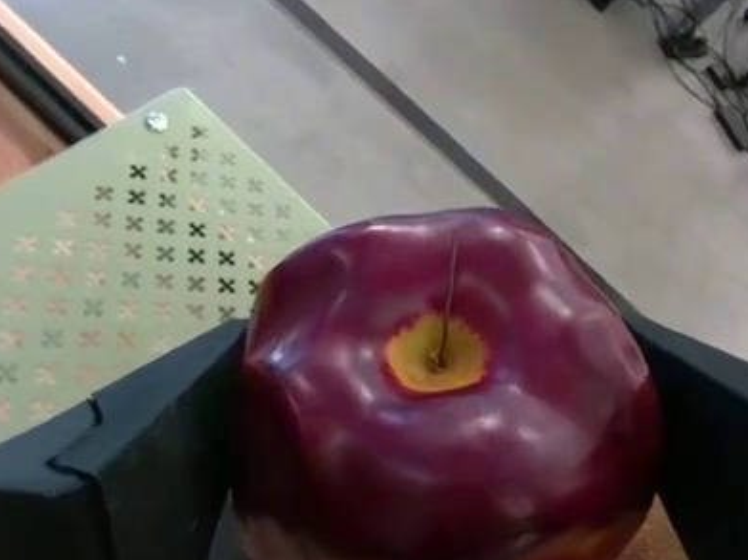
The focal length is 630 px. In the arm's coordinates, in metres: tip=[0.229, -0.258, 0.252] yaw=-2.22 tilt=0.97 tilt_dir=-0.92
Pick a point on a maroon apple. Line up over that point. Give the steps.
Maroon apple: pixel (440, 404)
Spot straight below the gripper: (450, 349)
Offset right in the image ~ -0.014 m
Offset up in the image ~ -0.018 m
Image right, in the arm's axes = (cos(yaw), sin(yaw)) = (cos(-2.22), sin(-2.22)) = (-0.605, -0.797)
Image up, in the arm's axes = (-sin(yaw), cos(yaw)) = (0.797, -0.605)
Move = offset right * image right + offset up * image up = -0.014 * (-0.605, -0.797) + (-0.018) * (0.797, -0.605) = (-0.006, 0.022) m
Target = tip + move = (0.229, -0.258) + (-0.006, 0.022) = (0.223, -0.236) m
Distance to move = sqrt((-0.006)**2 + 0.022**2) = 0.023 m
Lined up before moving (within 0.02 m)? 0.023 >= 0.02, so no
